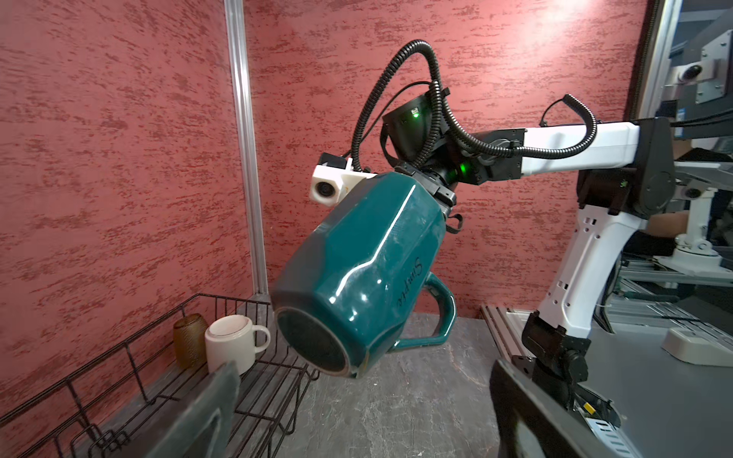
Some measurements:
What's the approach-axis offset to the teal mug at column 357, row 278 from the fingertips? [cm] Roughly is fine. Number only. 4
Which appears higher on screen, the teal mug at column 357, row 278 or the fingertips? the teal mug at column 357, row 278
